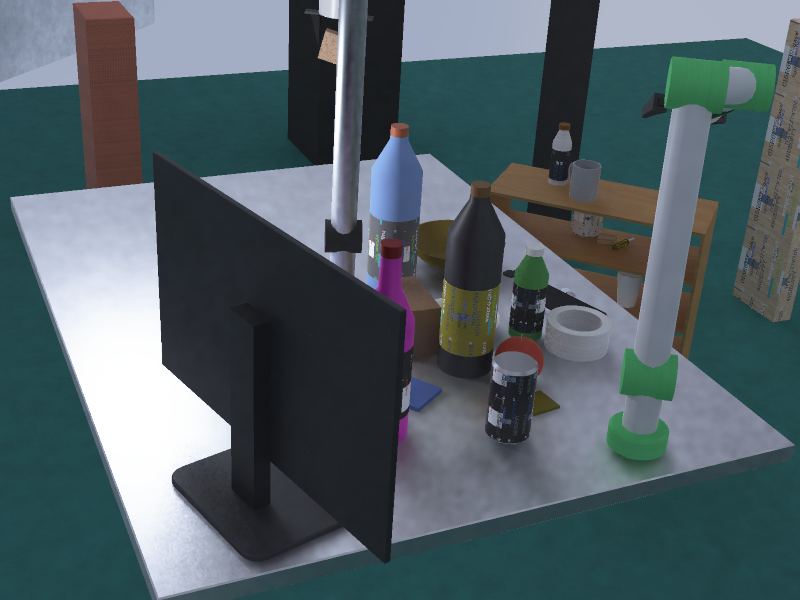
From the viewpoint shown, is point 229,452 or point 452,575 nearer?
point 229,452

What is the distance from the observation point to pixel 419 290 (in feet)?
6.223

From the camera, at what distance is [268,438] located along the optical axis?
1449 millimetres

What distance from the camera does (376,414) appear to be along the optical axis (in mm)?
1244

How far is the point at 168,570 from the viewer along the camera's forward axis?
4.560ft

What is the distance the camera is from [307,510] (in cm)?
149.1

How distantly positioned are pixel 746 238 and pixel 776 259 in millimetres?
163

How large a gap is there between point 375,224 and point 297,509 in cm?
64.2

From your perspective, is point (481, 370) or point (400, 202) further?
point (400, 202)

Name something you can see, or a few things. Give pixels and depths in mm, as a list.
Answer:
- monitor (277,374): 1399 mm

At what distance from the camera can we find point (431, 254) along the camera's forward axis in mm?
2214

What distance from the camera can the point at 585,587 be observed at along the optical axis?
9.128 feet

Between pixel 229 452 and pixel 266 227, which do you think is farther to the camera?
pixel 229 452

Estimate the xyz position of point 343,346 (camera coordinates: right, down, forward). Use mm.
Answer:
(-62, 51, 1263)

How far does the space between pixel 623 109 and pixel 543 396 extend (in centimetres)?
463.2

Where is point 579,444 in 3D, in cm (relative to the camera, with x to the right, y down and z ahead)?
(26.0, 21.0, 167.7)

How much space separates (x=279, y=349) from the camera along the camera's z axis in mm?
1379

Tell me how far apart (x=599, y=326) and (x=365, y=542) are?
743mm
